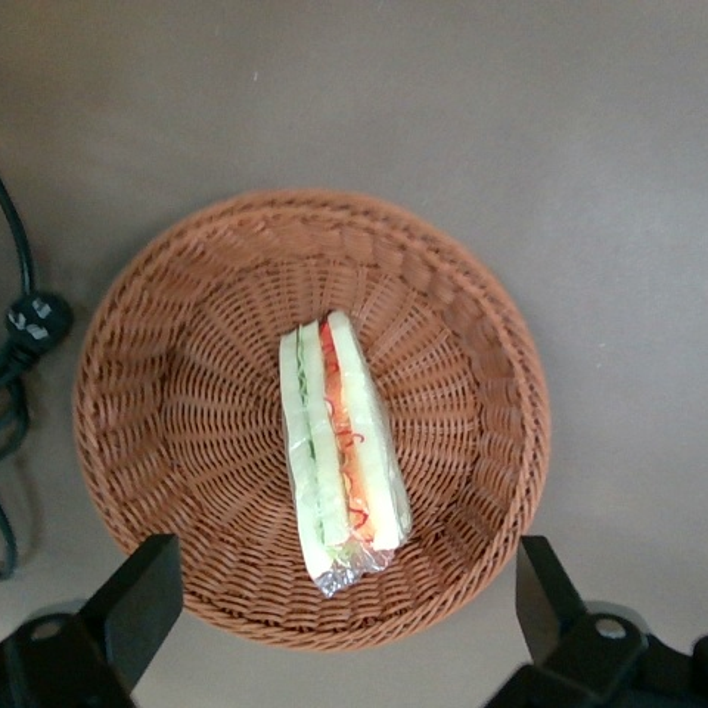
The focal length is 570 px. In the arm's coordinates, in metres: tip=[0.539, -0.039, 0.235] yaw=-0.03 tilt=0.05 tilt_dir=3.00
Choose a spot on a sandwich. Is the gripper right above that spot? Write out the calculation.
Sandwich: at (341, 452)
Where the gripper would land: (392, 390)
Error right in the picture ≈ -0.023 m
Error up in the picture ≈ -0.018 m
Picture right, in the arm's axes = (cos(yaw), sin(yaw)) = (cos(-0.03), sin(-0.03)) = (1.000, -0.030)
Picture up, in the arm's axes = (-sin(yaw), cos(yaw)) = (0.030, 1.000)
Move = error right · picture right + error up · picture up = -0.023 · (1.000, -0.030) + (-0.018) · (0.030, 1.000) = (-0.024, -0.017) m
Goal = tip + move = (0.539, -0.039) + (-0.024, -0.017) = (0.515, -0.056) m
Distance to move = √((-0.024)² + (-0.017)²) = 0.029 m
Lined up (within 0.02 m)? 0.029 ≥ 0.02, so no
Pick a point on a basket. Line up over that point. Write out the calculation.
Basket: at (142, 443)
Where the gripper would land: (392, 390)
Error right in the picture ≈ -0.170 m
Error up in the picture ≈ -0.035 m
Picture right, in the arm's axes = (cos(yaw), sin(yaw)) = (cos(-0.03), sin(-0.03)) = (1.000, -0.030)
Picture up, in the arm's axes = (-sin(yaw), cos(yaw)) = (0.030, 1.000)
Move = error right · picture right + error up · picture up = -0.170 · (1.000, -0.030) + (-0.035) · (0.030, 1.000) = (-0.171, -0.030) m
Goal = tip + move = (0.539, -0.039) + (-0.171, -0.030) = (0.368, -0.069) m
Distance to move = √((-0.171)² + (-0.030)²) = 0.174 m
Lined up before the move (within 0.02 m)? 0.174 ≥ 0.02, so no
